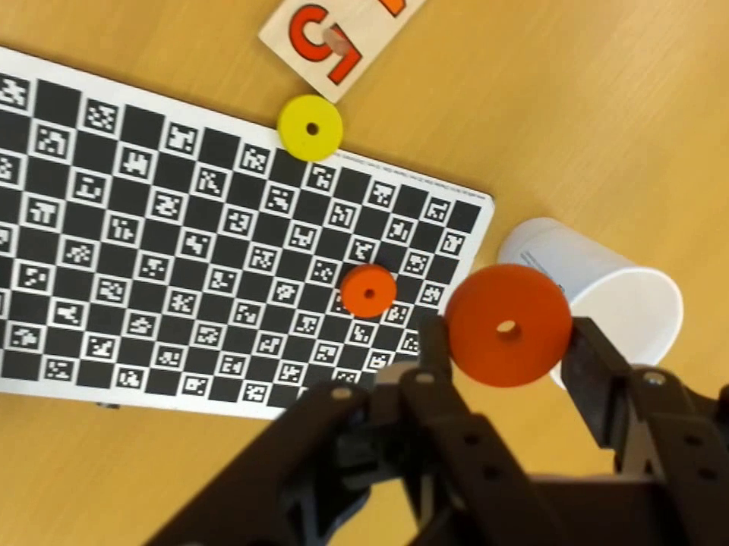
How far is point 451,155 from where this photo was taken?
0.36 m

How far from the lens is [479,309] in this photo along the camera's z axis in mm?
155

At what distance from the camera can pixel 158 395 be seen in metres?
0.38

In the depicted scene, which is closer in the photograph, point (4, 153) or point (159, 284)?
point (4, 153)

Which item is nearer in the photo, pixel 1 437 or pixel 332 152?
pixel 332 152

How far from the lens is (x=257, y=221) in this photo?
1.125 ft

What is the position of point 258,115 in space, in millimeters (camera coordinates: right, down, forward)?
(-60, -90, 324)

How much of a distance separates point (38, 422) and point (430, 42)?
0.36m

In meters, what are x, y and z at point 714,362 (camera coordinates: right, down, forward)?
(0.333, 0.086, 0.505)

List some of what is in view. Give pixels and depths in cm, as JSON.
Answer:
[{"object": "checkerboard", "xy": [161, 250], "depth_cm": 33.9}]

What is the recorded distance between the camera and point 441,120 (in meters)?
0.34

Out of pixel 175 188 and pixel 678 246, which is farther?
pixel 678 246

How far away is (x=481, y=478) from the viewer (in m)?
0.09

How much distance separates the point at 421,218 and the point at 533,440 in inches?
10.60

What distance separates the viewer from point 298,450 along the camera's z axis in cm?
10.1

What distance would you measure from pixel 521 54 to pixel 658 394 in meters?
0.27

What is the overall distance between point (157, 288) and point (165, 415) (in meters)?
0.11

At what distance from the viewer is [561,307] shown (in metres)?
0.15
